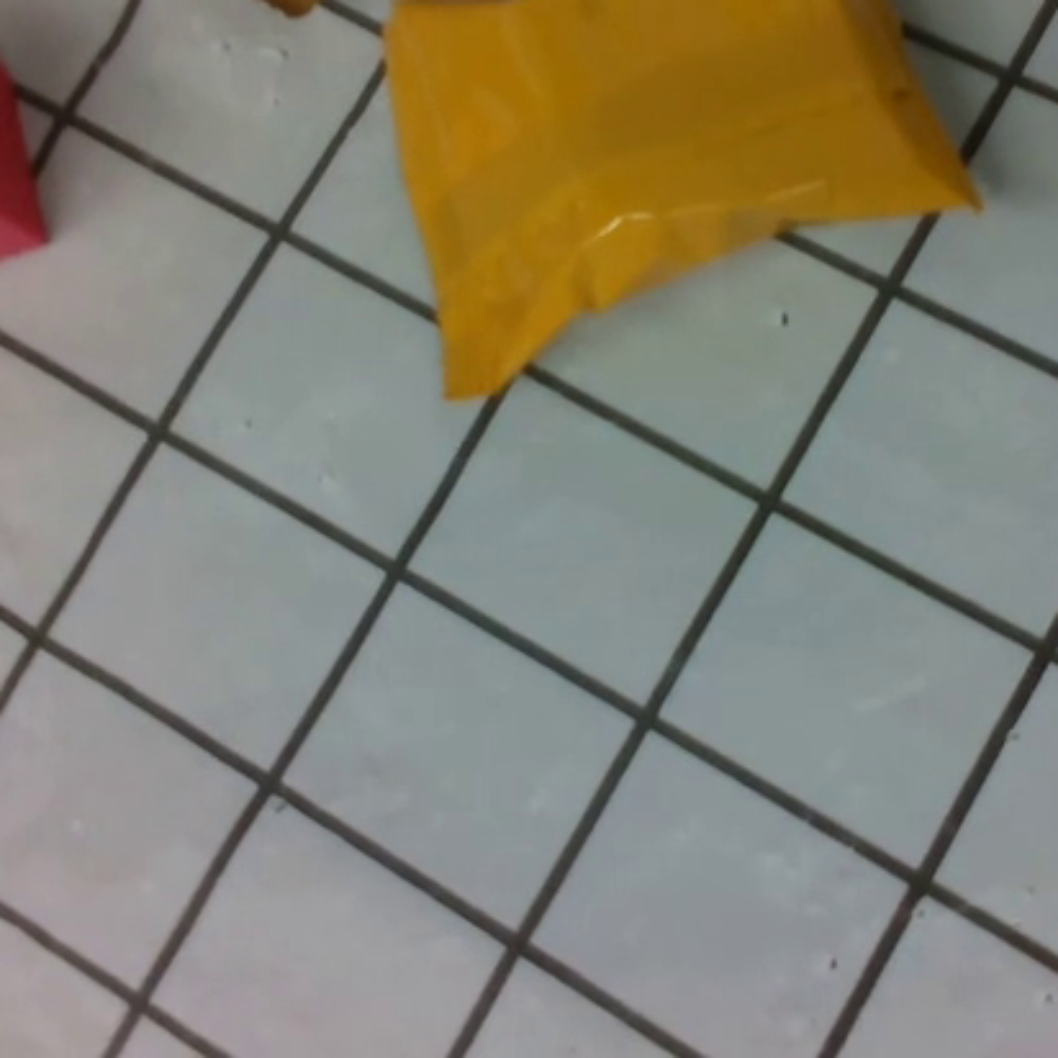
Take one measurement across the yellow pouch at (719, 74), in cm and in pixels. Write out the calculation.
Physical size ≈ 8.4 cm
Edges: (409, 195), (890, 8)
Size in pixels = √((890 − 409)² + (195 − 8)²) = 516 px
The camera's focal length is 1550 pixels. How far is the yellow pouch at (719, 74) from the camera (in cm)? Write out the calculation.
Depth = focal length × physical size ÷ size in pixels = 1550 × 8.4 ÷ 516 = 25.2 cm
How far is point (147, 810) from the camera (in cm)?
25.7
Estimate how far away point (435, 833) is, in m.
0.249
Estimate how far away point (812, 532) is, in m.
0.249
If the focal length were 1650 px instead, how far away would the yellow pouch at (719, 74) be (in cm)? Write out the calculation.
Depth = focal length × physical size ÷ size in pixels = 1650 × 8.4 ÷ 516 = 26.9 cm
